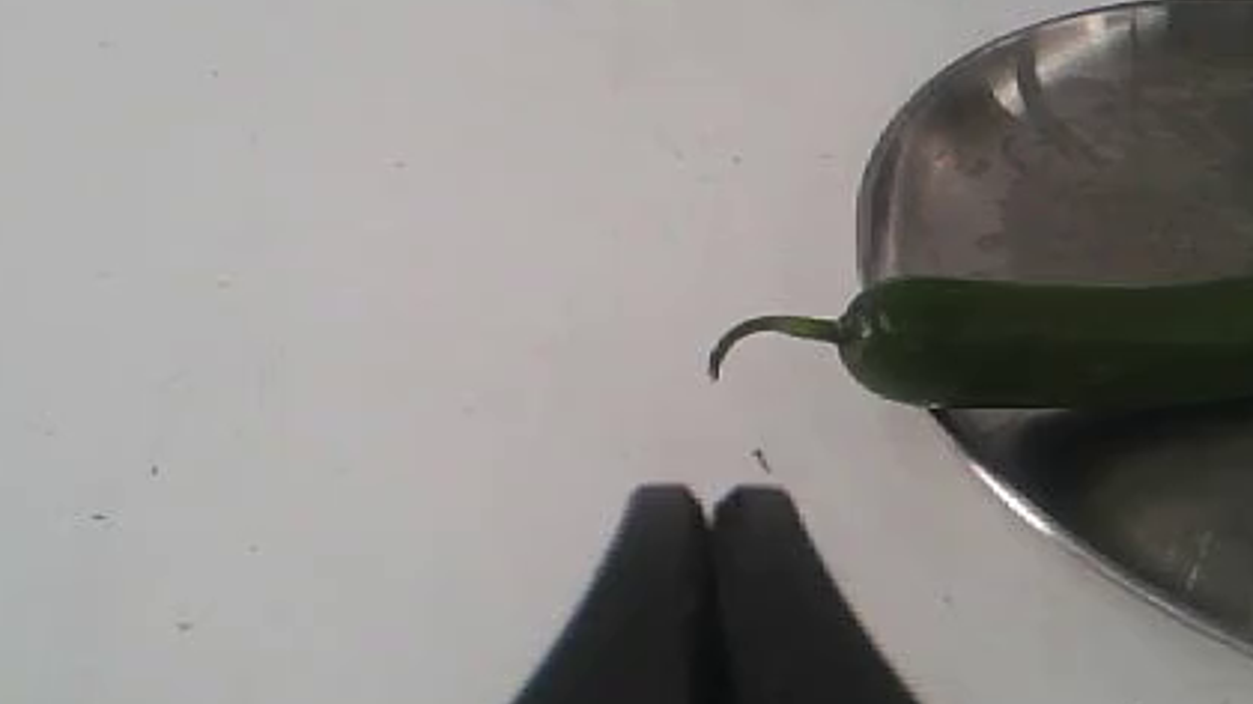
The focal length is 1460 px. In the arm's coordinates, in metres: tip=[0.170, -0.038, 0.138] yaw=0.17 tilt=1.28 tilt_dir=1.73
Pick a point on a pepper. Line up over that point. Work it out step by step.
Pepper: at (1099, 338)
Where the gripper would land: below the picture
Error right in the picture ≈ 0.093 m
Error up in the picture ≈ 0.162 m
Picture right, in the arm's axes = (cos(yaw), sin(yaw)) = (cos(0.17), sin(0.17)) = (0.986, 0.169)
Picture up, in the arm's axes = (-sin(yaw), cos(yaw)) = (-0.169, 0.986)
Move = error right · picture right + error up · picture up = 0.093 · (0.986, 0.169) + 0.162 · (-0.169, 0.986) = (0.064, 0.175) m
New position = tip + move = (0.170, -0.038) + (0.064, 0.175) = (0.234, 0.137) m
Length of the move = √(0.064² + 0.175²) = 0.186 m
Lined up to begin with (within 0.02 m)? 0.186 ≥ 0.02, so no
